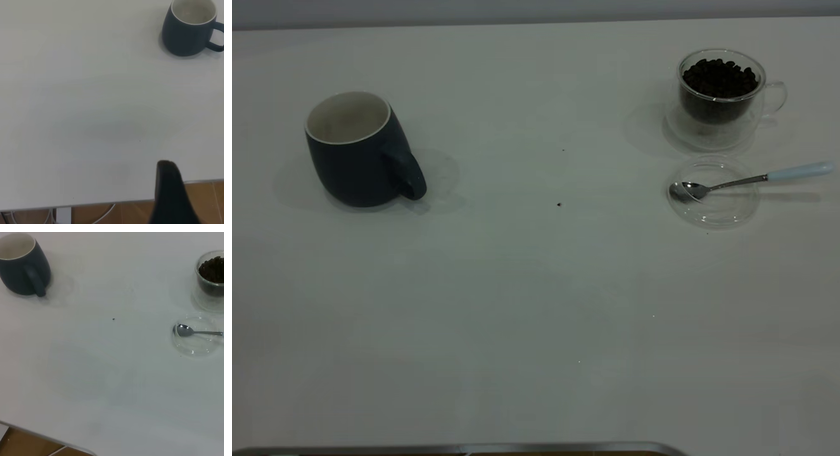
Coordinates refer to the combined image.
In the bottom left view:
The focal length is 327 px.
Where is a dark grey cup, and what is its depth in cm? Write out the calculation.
Position in the image: (19, 264)
Endpoints: (0, 276), (45, 257)
Apparent size = sqrt((45 - 0)**2 + (276 - 257)**2) = 49 px
Actual size ~ 8.8 cm
Distance from the camera = focal length * actual size / apparent size = 327 * 8.8 / 49 = 58.7 cm
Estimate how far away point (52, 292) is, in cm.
64.1
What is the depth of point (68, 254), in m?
0.696
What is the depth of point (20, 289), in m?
0.621
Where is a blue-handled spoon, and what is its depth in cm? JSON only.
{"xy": [215, 332], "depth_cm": 57.5}
